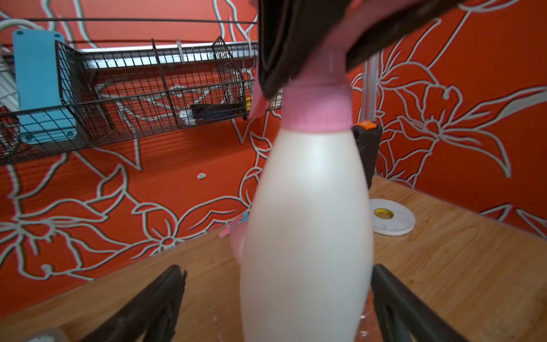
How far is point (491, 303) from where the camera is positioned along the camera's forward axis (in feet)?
0.88

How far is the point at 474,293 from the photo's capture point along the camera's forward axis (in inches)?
11.09

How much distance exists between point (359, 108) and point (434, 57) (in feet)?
0.78

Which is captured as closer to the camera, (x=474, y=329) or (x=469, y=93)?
(x=474, y=329)

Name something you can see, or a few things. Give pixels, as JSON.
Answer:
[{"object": "cream-white bottle", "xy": [307, 225]}, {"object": "pink nozzle", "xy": [316, 109]}]

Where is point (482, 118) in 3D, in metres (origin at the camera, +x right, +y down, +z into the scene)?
(0.471, -0.100, 0.438)

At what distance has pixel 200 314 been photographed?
30.7 centimetres

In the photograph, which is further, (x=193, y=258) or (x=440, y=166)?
(x=440, y=166)

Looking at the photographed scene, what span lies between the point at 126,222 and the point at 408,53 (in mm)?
824

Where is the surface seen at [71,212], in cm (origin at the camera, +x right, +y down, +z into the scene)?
(-40.9, 8.8, 38.0)

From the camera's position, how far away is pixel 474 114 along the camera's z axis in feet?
1.47

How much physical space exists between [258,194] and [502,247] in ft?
1.65

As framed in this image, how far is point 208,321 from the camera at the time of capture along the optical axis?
295 mm

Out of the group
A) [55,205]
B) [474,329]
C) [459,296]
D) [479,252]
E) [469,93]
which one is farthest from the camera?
[469,93]

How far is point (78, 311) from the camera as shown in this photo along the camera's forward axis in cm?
33.8

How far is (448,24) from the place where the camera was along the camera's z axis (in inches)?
17.53

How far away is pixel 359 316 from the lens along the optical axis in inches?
3.32

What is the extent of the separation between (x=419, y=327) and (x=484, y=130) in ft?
1.92
